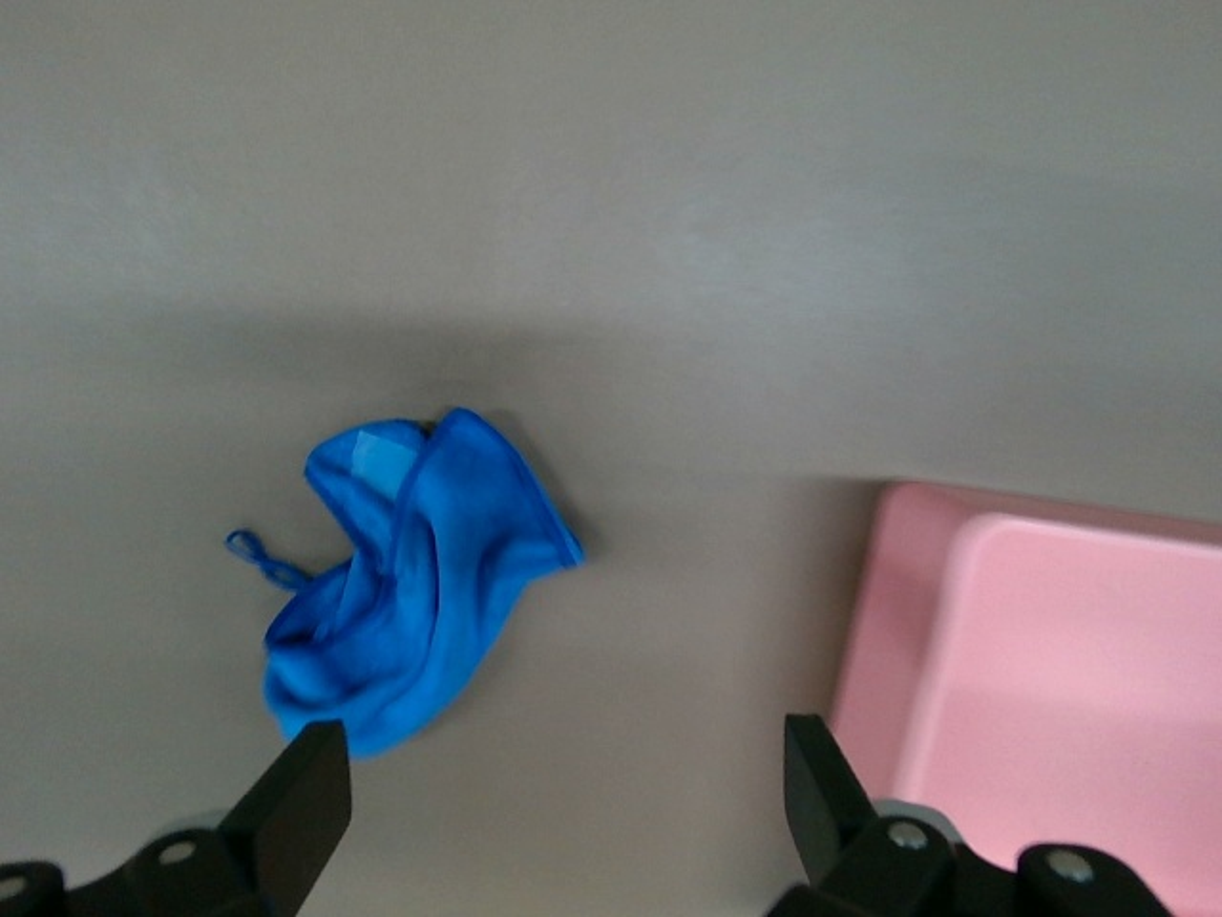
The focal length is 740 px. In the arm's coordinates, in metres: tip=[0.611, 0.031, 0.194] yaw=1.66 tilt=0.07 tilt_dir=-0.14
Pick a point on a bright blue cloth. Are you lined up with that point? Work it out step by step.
Bright blue cloth: pixel (443, 511)
Going straight down, the gripper lands at: (595, 512)
Gap right in the picture ≈ -0.065 m
Gap up in the picture ≈ 0.010 m
Picture right, in the arm's axes = (cos(yaw), sin(yaw)) = (cos(1.66), sin(1.66)) = (-0.089, 0.996)
Picture up, in the arm's axes = (-sin(yaw), cos(yaw)) = (-0.996, -0.089)
Move = gap right * picture right + gap up * picture up = -0.065 * (-0.089, 0.996) + 0.010 * (-0.996, -0.089) = (-0.004, -0.066) m
New position = tip + move = (0.611, 0.031) + (-0.004, -0.066) = (0.607, -0.035) m
Length of the move = sqrt((-0.004)^2 + (-0.066)^2) = 0.066 m
Lined up (within 0.02 m)? 0.066 >= 0.02, so no
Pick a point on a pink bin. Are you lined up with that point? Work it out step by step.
Pink bin: pixel (1028, 692)
Going straight down, the gripper lands at: (595, 512)
Gap right in the picture ≈ 0.215 m
Gap up in the picture ≈ -0.096 m
Picture right, in the arm's axes = (cos(yaw), sin(yaw)) = (cos(1.66), sin(1.66)) = (-0.089, 0.996)
Picture up, in the arm's axes = (-sin(yaw), cos(yaw)) = (-0.996, -0.089)
Move = gap right * picture right + gap up * picture up = 0.215 * (-0.089, 0.996) + (-0.096) * (-0.996, -0.089) = (0.076, 0.223) m
New position = tip + move = (0.611, 0.031) + (0.076, 0.223) = (0.687, 0.254) m
Length of the move = sqrt(0.076^2 + 0.223^2) = 0.236 m
Lined up (within 0.02 m)? 0.236 >= 0.02, so no
